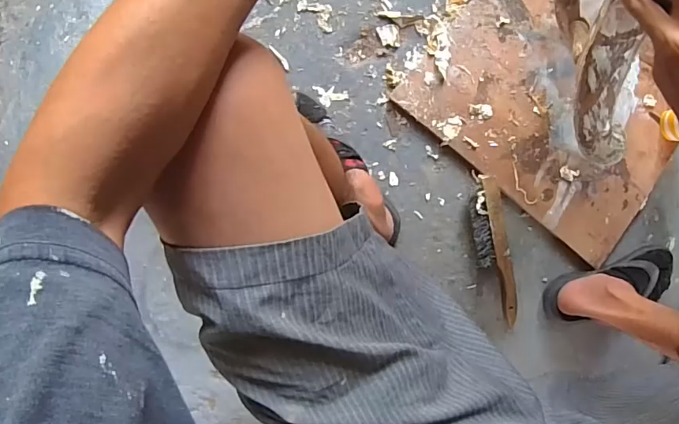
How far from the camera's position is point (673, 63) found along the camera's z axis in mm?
263

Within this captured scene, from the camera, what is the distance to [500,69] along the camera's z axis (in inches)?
26.97

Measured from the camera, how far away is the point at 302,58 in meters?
0.70

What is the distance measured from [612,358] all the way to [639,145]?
0.38m

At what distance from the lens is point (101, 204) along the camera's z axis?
17.7 cm

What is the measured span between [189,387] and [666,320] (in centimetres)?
74.6

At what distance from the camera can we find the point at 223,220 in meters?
0.25

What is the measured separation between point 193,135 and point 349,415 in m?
0.21

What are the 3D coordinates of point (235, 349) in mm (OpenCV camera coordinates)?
(-68, 86, 294)

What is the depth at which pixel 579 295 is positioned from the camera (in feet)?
2.17

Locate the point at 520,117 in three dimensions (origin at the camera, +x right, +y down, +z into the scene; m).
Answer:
(0.271, -0.145, 0.687)

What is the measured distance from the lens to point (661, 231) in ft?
2.39

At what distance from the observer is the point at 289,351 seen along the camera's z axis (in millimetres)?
291

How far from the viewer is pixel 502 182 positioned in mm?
694

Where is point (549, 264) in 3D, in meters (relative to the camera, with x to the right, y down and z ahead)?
(0.339, 0.088, 0.731)
